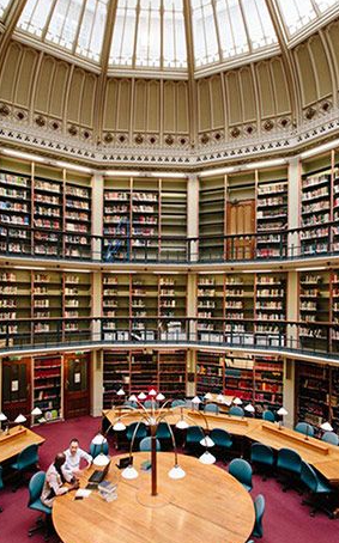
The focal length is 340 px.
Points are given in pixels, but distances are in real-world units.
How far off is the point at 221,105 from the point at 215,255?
4267 millimetres

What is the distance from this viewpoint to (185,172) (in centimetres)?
1046

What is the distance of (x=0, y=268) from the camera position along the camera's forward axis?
852cm

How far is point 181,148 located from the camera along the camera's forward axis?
1057 centimetres

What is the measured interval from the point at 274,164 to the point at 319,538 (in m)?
8.36

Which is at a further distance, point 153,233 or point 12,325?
point 153,233

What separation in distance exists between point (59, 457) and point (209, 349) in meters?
5.64

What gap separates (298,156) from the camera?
9.31 meters

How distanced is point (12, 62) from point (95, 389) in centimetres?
886

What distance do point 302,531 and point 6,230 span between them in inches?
337

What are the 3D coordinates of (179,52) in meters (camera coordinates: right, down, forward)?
(0.23, -5.98, 10.03)

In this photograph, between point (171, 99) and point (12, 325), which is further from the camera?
point (171, 99)

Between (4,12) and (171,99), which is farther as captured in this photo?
(171,99)

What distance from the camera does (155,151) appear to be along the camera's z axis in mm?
10465

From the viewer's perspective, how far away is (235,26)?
954 cm

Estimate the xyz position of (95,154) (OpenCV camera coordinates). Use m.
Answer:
(-2.17, -3.34, 10.13)

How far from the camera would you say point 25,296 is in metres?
8.94

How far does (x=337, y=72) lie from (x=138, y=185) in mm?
5585

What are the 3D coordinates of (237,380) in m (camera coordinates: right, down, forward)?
(1.88, 3.04, 9.20)

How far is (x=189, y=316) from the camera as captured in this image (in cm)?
996

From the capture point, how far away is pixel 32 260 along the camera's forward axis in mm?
8391
